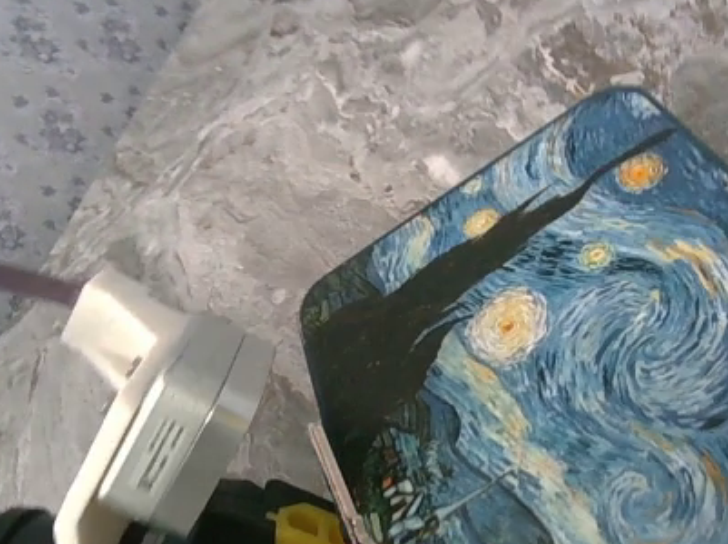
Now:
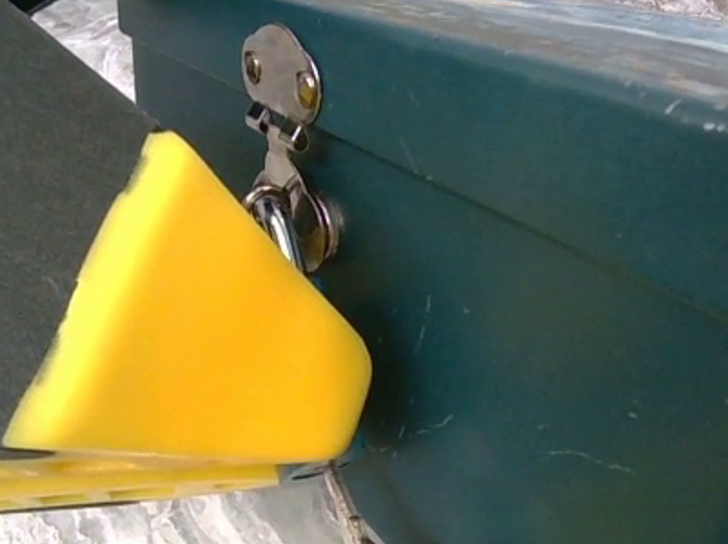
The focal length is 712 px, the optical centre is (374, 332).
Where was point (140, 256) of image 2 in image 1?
out of view
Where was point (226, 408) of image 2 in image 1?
out of view
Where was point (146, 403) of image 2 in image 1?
out of view
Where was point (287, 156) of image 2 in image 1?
out of view
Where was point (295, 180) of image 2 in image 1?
out of view
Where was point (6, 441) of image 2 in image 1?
out of view
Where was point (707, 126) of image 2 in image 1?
out of view
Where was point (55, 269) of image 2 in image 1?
out of view
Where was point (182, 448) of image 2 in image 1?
out of view
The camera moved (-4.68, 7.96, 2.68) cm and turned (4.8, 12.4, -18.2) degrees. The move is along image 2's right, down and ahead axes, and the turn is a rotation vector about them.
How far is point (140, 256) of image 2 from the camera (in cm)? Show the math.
Same point in image 1: out of view, so can't triangulate
Depth ≈ 7.1 cm
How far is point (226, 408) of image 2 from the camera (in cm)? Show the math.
Same point in image 1: out of view, so can't triangulate
Depth ≈ 7.8 cm
